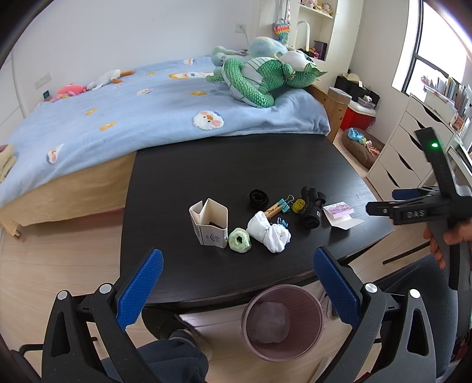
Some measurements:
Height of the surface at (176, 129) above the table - 1.2 inches
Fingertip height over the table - 5.9 inches
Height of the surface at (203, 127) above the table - 1.2 inches
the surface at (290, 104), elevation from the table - 2.6 inches
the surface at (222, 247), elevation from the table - 0.0 inches
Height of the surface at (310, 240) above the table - 0.0 inches
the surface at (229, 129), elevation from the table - 0.8 inches
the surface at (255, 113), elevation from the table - 2.0 inches
